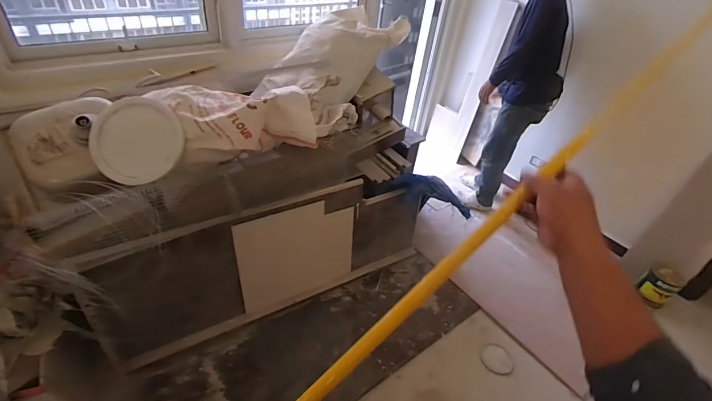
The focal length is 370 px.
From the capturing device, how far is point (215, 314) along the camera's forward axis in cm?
156.0

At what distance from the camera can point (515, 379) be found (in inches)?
63.23

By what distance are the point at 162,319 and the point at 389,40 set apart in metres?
1.524

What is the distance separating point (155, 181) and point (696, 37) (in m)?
2.483

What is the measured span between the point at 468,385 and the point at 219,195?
4.227ft

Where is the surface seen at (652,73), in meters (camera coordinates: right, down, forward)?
(1.566, -0.672, 1.955)

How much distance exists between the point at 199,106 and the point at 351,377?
3.991ft

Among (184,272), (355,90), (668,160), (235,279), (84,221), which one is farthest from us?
(668,160)

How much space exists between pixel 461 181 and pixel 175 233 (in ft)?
6.364

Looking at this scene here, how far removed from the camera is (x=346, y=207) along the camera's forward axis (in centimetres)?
162.7

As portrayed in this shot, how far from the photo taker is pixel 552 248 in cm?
44.9

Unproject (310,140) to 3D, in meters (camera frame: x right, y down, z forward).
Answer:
(-0.169, -0.224, 1.379)

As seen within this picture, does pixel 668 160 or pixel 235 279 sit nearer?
pixel 235 279

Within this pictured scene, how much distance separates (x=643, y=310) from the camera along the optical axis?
383 millimetres

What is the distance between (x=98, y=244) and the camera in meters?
1.225

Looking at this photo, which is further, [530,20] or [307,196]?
[530,20]

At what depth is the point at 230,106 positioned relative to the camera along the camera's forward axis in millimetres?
1303

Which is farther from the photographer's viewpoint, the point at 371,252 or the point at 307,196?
the point at 371,252

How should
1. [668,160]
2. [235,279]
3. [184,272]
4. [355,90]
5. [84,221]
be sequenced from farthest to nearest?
[668,160] > [355,90] > [235,279] > [184,272] > [84,221]

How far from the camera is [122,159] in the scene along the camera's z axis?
124.5 centimetres

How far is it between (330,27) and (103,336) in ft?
5.142

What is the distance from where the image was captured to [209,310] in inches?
60.30

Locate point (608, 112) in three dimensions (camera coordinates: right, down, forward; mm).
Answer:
(1458, -508, 2138)
